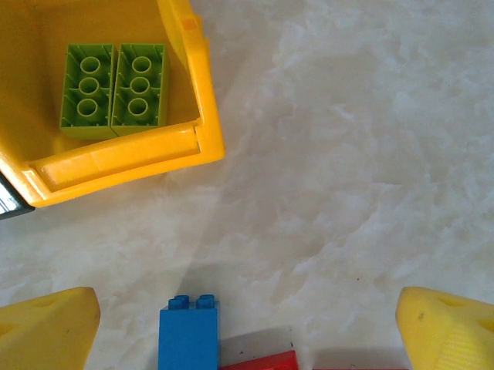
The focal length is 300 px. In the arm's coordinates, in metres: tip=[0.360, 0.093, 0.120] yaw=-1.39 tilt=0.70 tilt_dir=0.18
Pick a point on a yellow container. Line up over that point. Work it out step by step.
Yellow container: at (123, 157)
Where the gripper would land: (247, 283)
Gap right in the picture: about -0.072 m
Gap up in the picture: about 0.072 m
Picture right, in the arm's axes = (cos(yaw), sin(yaw)) = (cos(-1.39), sin(-1.39)) = (0.180, -0.984)
Picture up, in the arm's axes = (-sin(yaw), cos(yaw)) = (0.984, 0.180)
Move = gap right * picture right + gap up * picture up = -0.072 * (0.180, -0.984) + 0.072 * (0.984, 0.180) = (0.058, 0.084) m
Goal = tip + move = (0.360, 0.093) + (0.058, 0.084) = (0.418, 0.177) m
Distance to move = sqrt(0.058^2 + 0.084^2) = 0.102 m
Lined up before moving (within 0.02 m)? 0.102 >= 0.02, so no
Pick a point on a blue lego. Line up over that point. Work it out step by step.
Blue lego: at (187, 334)
Where the gripper would land: (247, 283)
Gap right in the picture: about -0.033 m
Gap up in the picture: about -0.025 m
Picture right, in the arm's axes = (cos(yaw), sin(yaw)) = (cos(-1.39), sin(-1.39)) = (0.180, -0.984)
Picture up, in the arm's axes = (-sin(yaw), cos(yaw)) = (0.984, 0.180)
Move = gap right * picture right + gap up * picture up = -0.033 * (0.180, -0.984) + (-0.025) * (0.984, 0.180) = (-0.031, 0.028) m
Goal = tip + move = (0.360, 0.093) + (-0.031, 0.028) = (0.329, 0.121) m
Distance to move = sqrt((-0.031)^2 + 0.028^2) = 0.042 m
Lined up before moving (within 0.02 m)? 0.042 >= 0.02, so no
